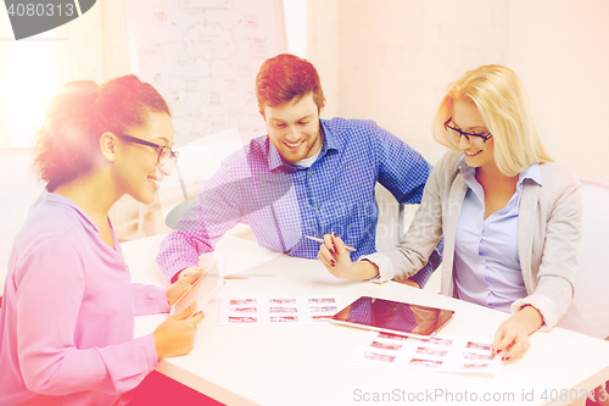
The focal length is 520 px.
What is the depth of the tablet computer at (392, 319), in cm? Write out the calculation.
Edge pixels: (343, 308), (444, 326)
Actual size ≈ 22.4 cm
Size in the image = √((444 - 343)² + (326 - 308)²) = 103 px
Distance from the camera = focal length · actual size / size in the image = 520 · 22.4 / 103 = 113.1 cm
